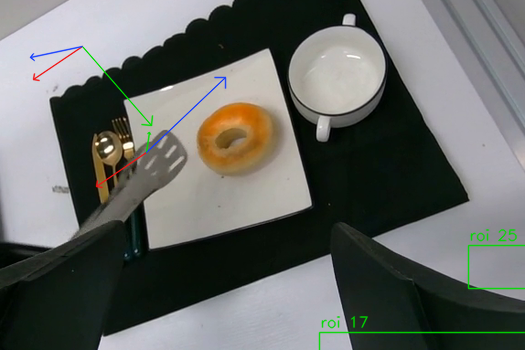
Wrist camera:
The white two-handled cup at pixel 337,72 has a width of 4.4 in.
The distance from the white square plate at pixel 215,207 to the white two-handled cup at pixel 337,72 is 8.6 in.
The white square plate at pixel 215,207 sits 17.5 in from the camera.
